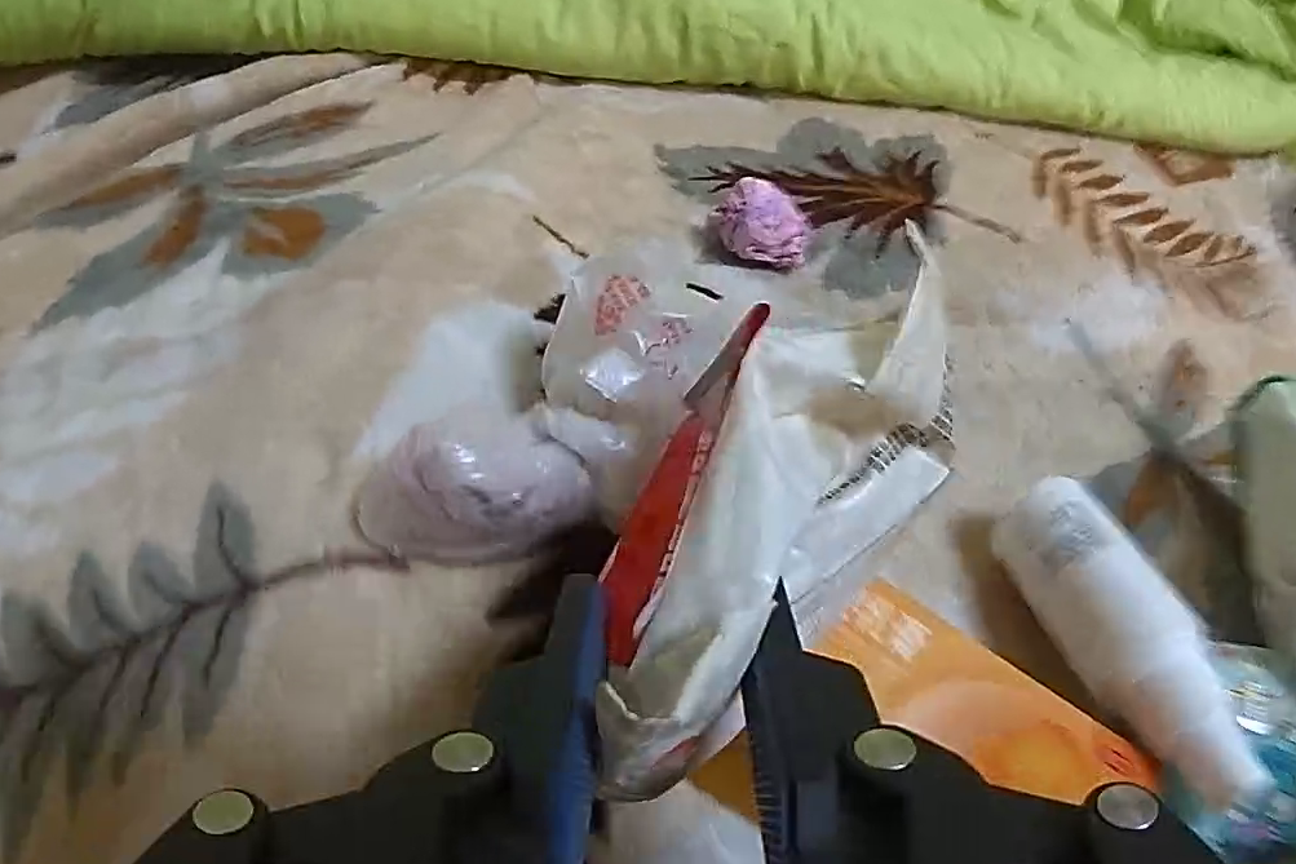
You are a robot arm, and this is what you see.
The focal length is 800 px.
Which is horizontally closer to the image's left edge, the crumpled white-and-red plastic wrapper or the lilac wad? -> the lilac wad
If the image were flipped so that up becomes down, which side of the crumpled white-and-red plastic wrapper would the lilac wad be on, right or left? -> left
